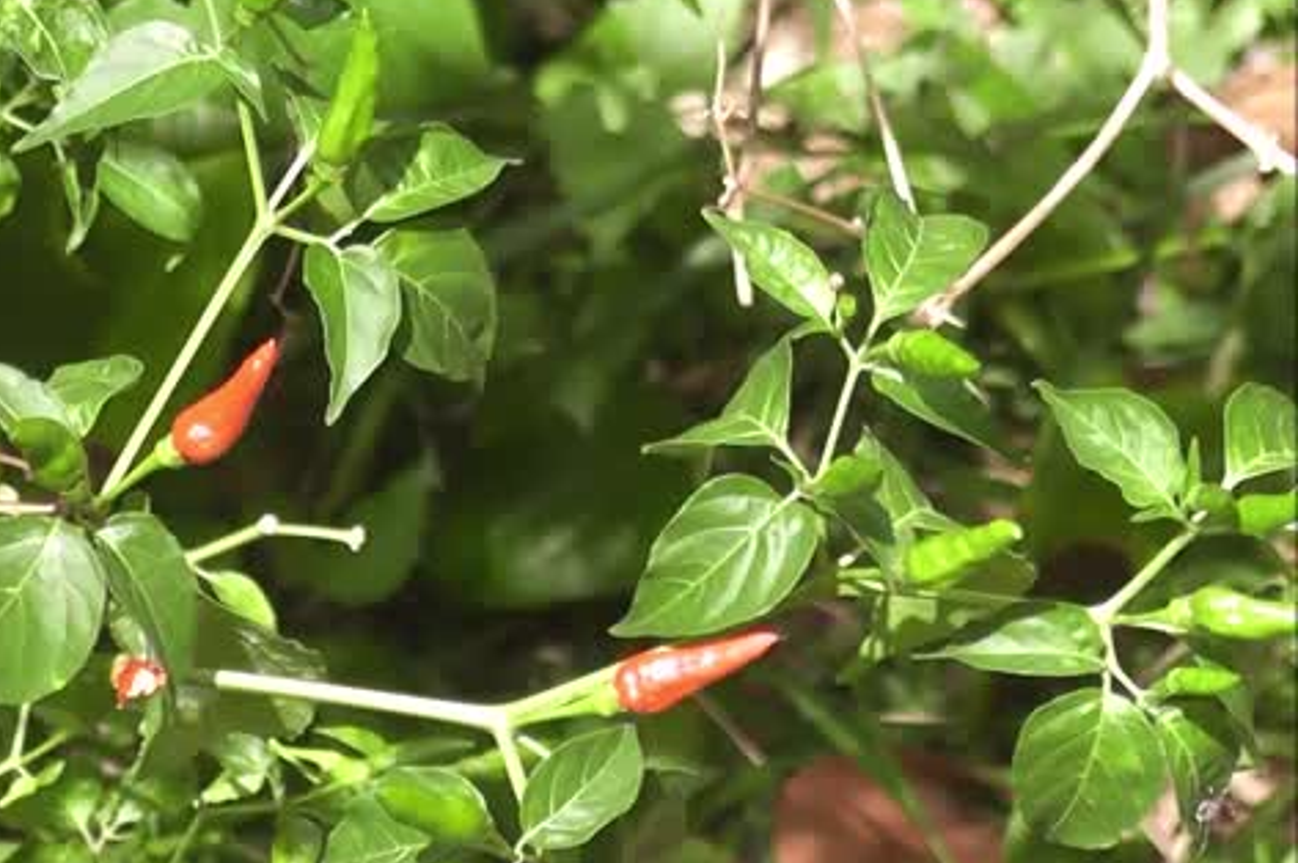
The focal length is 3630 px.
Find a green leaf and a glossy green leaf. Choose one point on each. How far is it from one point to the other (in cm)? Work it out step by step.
Green leaf: at (721, 562), depth ≈ 47.9 cm
Glossy green leaf: at (133, 83), depth ≈ 49.2 cm
Gap in the image plane ≈ 10.2 cm
Depth gap = 49.2 − 47.9 = 1.3 cm
Straight-line distance = √(gap in the image plane² + depth gap²) = √(10.2² + 1.3²) = 10.3 cm
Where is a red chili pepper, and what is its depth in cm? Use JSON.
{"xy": [686, 669], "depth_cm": 49.1}
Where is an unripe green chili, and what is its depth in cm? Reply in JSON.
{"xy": [350, 100], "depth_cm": 48.2}
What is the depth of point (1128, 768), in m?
0.484
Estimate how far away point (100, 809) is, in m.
0.567
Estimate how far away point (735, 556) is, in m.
0.479
